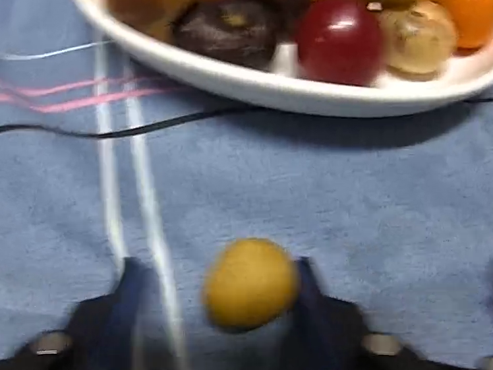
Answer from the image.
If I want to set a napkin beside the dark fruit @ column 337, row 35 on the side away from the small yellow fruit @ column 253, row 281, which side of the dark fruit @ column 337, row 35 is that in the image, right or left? right
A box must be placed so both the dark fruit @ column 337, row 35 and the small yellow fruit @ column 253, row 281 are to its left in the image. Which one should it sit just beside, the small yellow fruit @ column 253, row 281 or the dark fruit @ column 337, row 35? the dark fruit
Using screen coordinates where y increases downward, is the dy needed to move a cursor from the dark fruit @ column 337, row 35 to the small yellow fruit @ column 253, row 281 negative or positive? positive
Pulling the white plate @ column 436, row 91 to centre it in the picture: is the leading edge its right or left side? left
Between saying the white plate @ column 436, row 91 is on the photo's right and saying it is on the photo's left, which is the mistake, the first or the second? the second
